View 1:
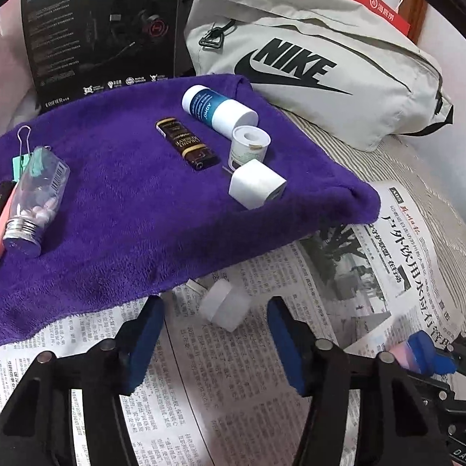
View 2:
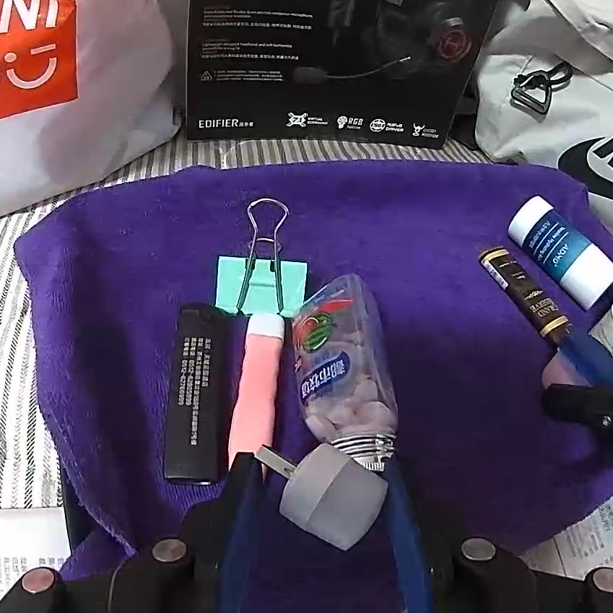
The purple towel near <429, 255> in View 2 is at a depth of 24.7 centimetres.
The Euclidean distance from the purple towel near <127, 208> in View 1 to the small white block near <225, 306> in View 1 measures 9.4 centimetres.
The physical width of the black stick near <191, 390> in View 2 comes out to 2.5 centimetres.
